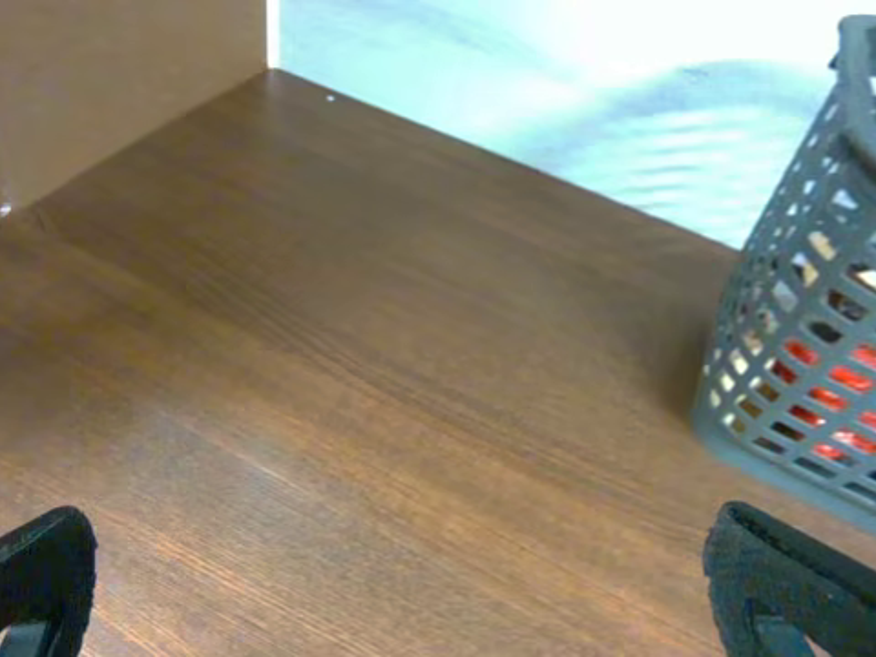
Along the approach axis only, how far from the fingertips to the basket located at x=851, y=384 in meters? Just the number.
0.271

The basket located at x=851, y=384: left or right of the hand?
right

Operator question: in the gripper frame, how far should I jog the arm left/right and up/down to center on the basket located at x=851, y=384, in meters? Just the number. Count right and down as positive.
[0.292, 0.136]

